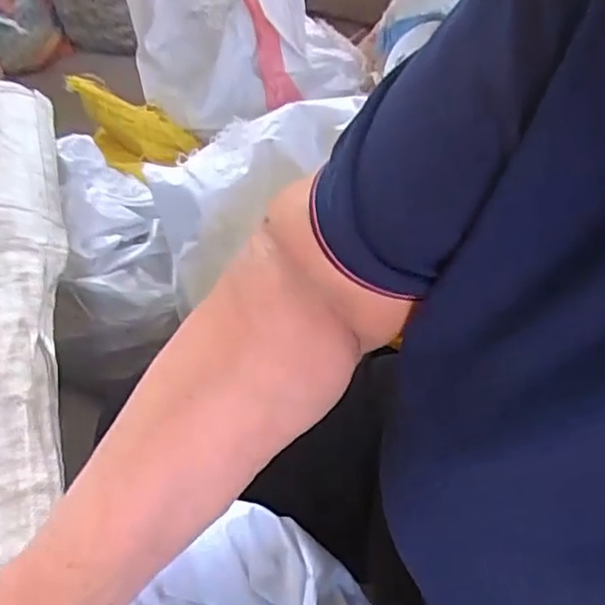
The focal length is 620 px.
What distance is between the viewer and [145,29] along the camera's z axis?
86.6 centimetres

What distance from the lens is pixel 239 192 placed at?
72.5cm

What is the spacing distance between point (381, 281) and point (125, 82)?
147.6 centimetres

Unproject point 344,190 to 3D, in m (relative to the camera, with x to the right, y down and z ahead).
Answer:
(0.020, -0.052, 0.302)

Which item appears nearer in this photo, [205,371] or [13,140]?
[205,371]

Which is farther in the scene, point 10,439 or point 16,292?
point 16,292

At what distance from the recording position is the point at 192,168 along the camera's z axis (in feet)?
2.409

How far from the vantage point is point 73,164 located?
2.225 ft

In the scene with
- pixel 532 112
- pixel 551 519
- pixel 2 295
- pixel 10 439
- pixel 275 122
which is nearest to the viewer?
pixel 532 112

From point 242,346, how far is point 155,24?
0.680 metres

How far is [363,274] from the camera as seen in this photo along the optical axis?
11.84 inches

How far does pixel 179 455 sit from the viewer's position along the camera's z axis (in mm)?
298

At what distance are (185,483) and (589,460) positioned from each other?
18.4 centimetres

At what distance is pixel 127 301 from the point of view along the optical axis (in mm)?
726

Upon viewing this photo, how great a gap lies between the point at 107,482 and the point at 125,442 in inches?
0.80

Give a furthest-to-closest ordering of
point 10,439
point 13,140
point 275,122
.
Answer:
point 275,122 > point 13,140 > point 10,439

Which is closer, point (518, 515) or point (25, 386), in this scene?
point (518, 515)

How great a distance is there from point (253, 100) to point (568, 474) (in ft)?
2.346

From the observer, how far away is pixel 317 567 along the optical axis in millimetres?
450

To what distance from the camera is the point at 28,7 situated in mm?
1369

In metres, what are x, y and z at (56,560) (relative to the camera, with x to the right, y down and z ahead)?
(-0.111, 0.118, 0.280)

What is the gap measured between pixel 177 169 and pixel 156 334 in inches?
7.54

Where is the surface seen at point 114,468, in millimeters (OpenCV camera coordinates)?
(-90, 80, 299)
